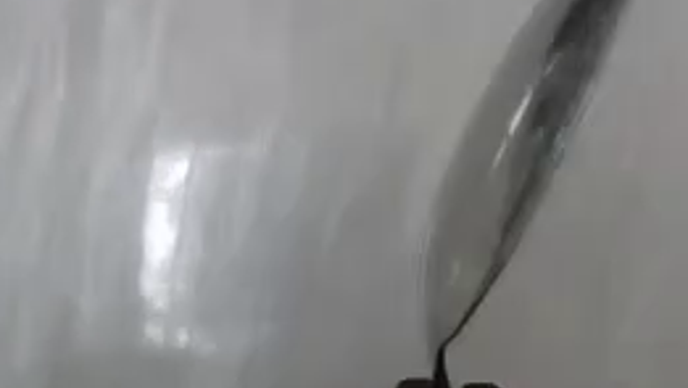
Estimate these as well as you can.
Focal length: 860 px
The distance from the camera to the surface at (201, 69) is 0.122 m.
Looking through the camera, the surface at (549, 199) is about 0.118 m away.
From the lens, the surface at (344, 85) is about 0.121 m away.
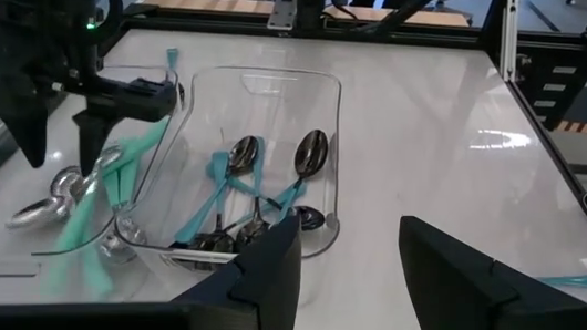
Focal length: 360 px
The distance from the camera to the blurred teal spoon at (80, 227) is 0.375 m.
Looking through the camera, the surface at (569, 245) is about 0.368 m away.
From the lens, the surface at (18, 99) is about 0.257 m away.
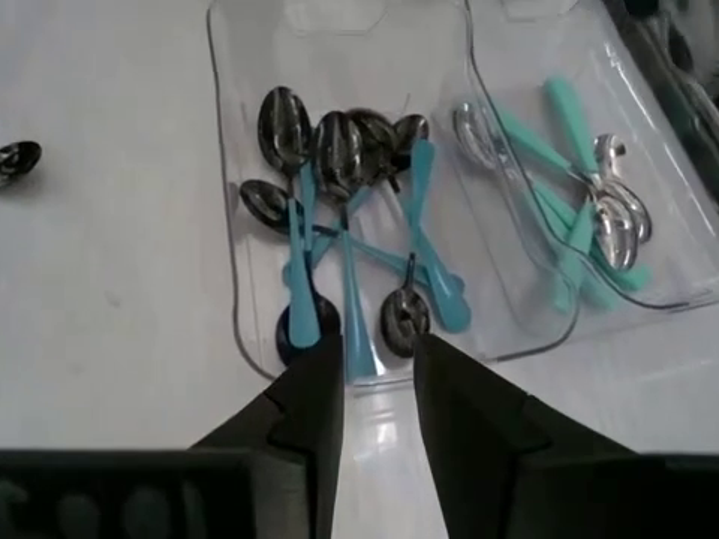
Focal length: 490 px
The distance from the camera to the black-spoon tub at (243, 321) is 0.328 m.
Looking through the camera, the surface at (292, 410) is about 0.069 m away.
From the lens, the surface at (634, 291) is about 0.386 m away.
